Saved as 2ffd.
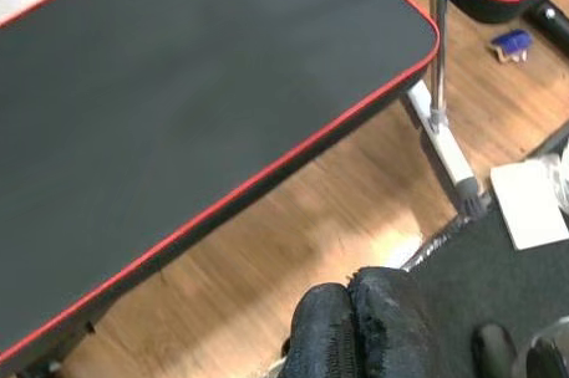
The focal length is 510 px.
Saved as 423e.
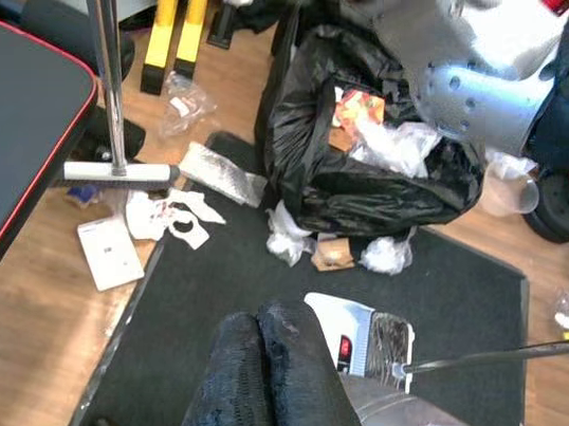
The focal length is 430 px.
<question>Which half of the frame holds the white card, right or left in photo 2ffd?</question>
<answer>right</answer>
